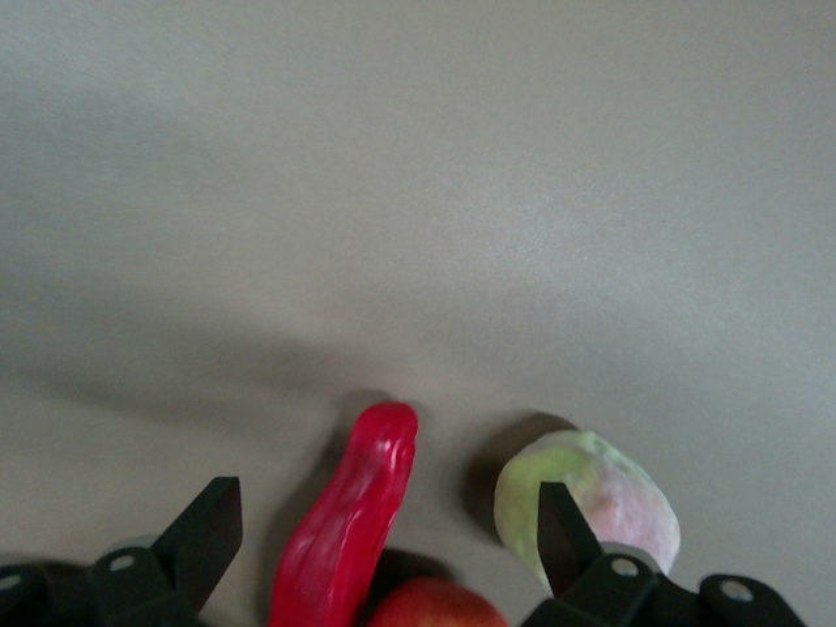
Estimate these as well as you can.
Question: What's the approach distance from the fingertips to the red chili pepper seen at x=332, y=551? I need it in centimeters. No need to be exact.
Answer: 3 centimeters

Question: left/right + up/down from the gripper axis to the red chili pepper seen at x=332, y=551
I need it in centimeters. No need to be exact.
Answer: 3 centimeters to the left / 3 centimeters down

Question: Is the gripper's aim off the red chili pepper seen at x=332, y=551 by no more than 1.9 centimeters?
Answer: No

